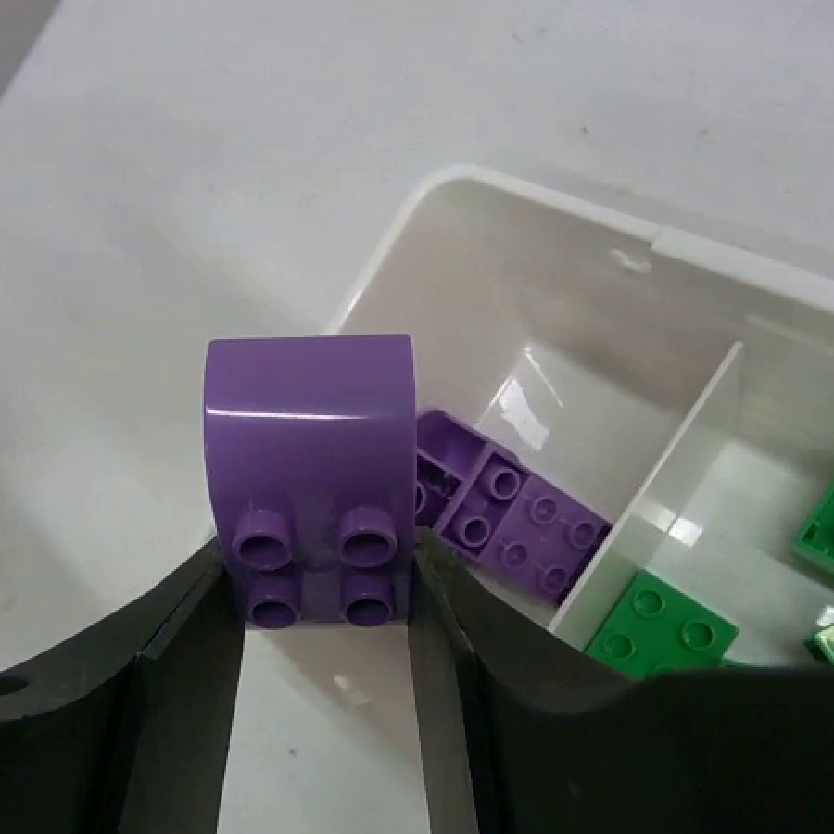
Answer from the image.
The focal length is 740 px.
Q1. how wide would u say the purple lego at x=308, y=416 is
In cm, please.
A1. Just about 3.2 cm.

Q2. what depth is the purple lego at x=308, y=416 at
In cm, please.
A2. About 10.8 cm.

